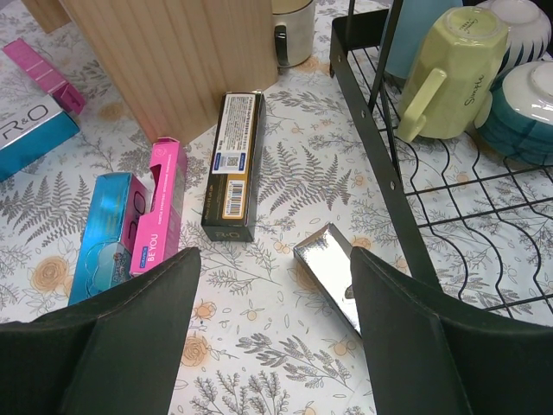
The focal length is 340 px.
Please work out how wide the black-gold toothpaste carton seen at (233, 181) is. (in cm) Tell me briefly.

About 5.2 centimeters across.

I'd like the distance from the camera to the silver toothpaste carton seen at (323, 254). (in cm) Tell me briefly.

Maybe 31.2 centimeters.

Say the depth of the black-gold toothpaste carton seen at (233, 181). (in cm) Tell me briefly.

Depth: 35.8 centimeters.

